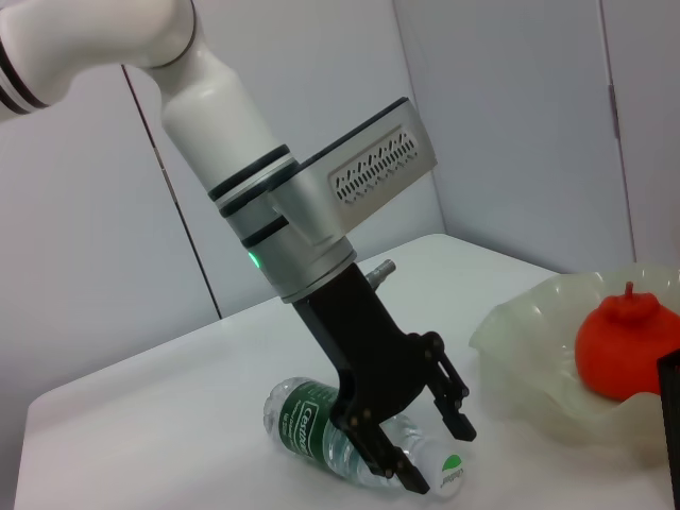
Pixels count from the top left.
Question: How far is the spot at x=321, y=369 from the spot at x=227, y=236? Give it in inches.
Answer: 11.2 in

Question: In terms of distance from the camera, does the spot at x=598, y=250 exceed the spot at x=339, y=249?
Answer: yep

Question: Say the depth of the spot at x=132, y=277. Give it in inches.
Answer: 33.1 in

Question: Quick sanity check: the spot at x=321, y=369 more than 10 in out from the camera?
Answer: yep

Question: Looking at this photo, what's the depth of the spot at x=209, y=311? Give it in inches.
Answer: 35.0 in

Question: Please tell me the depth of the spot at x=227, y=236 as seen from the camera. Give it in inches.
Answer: 34.4 in

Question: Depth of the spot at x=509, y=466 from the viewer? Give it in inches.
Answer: 18.0 in

